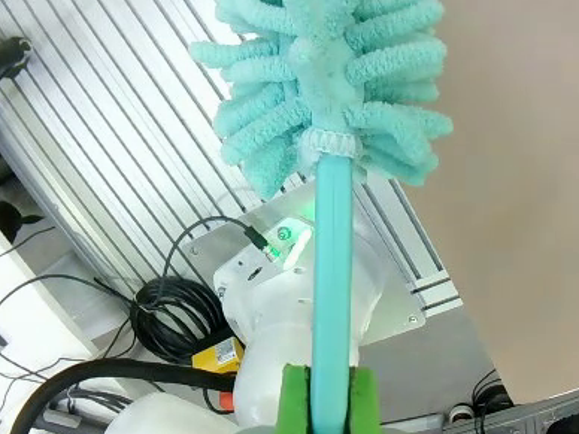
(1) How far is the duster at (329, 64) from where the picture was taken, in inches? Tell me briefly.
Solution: Depth: 5.0 in.
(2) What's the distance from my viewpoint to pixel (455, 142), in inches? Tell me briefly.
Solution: Looks like 16.3 in.
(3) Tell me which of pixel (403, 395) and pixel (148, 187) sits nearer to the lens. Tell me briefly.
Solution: Going with pixel (148, 187).
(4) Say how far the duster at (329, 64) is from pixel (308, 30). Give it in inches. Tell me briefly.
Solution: Straight line: 0.4 in.
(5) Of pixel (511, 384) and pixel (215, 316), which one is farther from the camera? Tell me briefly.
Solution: That's pixel (215, 316).
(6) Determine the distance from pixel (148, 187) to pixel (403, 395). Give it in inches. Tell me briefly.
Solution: It comes to 55.6 in.
